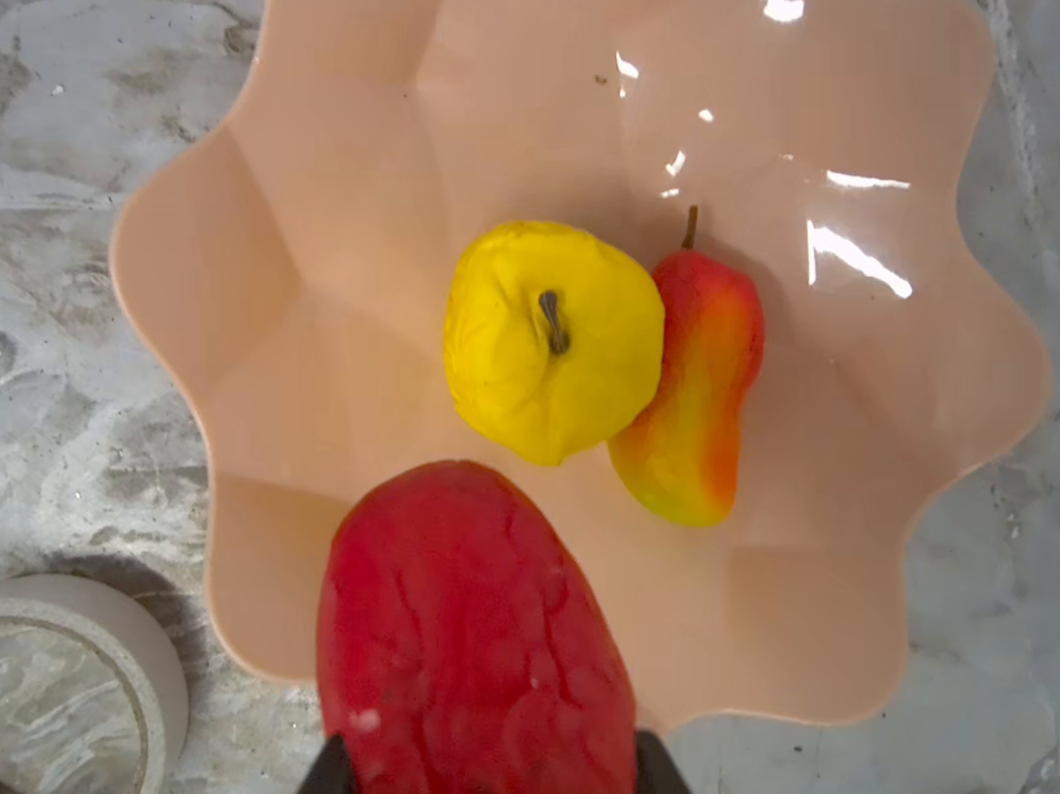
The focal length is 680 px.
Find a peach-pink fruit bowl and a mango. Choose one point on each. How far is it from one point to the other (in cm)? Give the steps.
Peach-pink fruit bowl: at (484, 48), depth ~ 21.0 cm
Mango: at (692, 391), depth ~ 20.4 cm
Gap across the image ~ 11.7 cm
Depth gap = 21.0 - 20.4 = 0.6 cm
Distance = sqrt(gap across the image**2 + depth gap**2) = sqrt(11.7**2 + 0.6**2) = 11.7 cm
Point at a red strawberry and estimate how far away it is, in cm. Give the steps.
Position in the image: (484, 674)
Edge pixels: (345, 740), (634, 721)
Apparent size = sqrt((634 - 345)**2 + (740 - 721)**2) = 290 px
Actual size ~ 3.5 cm
Distance = focal length * actual size / apparent size = 680 * 3.5 / 290 = 8.2 cm
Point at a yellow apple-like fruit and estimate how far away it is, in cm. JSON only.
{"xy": [553, 340], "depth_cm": 18.1}
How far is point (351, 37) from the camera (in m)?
0.189
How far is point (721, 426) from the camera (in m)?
0.208
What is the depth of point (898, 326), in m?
0.215
